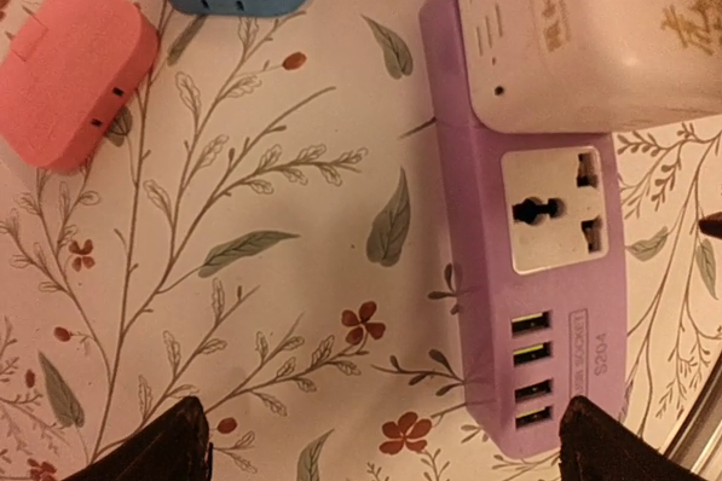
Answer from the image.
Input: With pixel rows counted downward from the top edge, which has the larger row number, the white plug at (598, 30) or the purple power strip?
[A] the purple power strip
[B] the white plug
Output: A
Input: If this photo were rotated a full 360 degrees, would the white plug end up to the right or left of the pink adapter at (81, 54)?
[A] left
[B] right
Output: B
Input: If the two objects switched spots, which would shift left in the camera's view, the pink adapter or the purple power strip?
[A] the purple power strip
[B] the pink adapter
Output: A
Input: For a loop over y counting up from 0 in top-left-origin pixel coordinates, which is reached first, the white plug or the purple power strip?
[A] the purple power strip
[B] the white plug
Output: B
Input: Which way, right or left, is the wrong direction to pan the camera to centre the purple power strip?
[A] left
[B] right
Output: A
